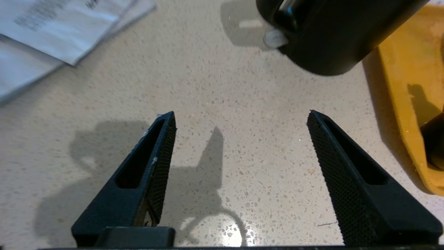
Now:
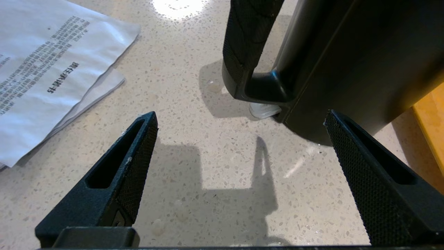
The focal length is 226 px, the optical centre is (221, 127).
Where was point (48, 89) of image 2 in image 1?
[87, 3]
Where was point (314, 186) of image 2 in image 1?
[306, 101]
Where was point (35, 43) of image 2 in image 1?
out of view
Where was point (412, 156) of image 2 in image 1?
[373, 87]
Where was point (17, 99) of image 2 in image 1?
[58, 9]
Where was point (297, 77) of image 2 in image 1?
[308, 12]
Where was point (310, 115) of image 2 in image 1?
[310, 46]
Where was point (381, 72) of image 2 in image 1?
[367, 10]
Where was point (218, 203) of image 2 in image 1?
[238, 106]
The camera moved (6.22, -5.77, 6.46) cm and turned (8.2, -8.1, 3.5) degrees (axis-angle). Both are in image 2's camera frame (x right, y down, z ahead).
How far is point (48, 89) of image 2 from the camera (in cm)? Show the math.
Match in image 1: (87, 3)
Lens distortion: small
Corrected for the turn = (87, 3) rotated by (-8.2, 8.1, -3.5) degrees = (128, 55)
Parallax in x = 128 − 48 = 80 px
Pixels from centre = 128 − 221 = -93 px
Depth = (focal length × move right − pixels from centre × move ahead) / parallax = (226 × 6.22 − (-93) × 6.46) / 80 = (1405.72 − (-600.78)) / 80 = 2006.5 / 80 = 25.1 cm
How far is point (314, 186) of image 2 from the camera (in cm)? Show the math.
Match in image 1: (306, 101)
Lens distortion: small
Corrected for the turn = (306, 101) rotated by (-8.2, 8.1, -3.5) degrees = (343, 126)
Parallax in y = 126 − 186 = -60 px
Pixels from centre = 126 − 127 = -1 px
Depth = (focal length × move down − pixels from centre × move ahead) / parallax = (226 × (-5.77) − (-1) × 6.46) / (-60) = (-1304.02 − (-6.46)) / (-60) = -1297.56 / (-60) = 21.6 cm
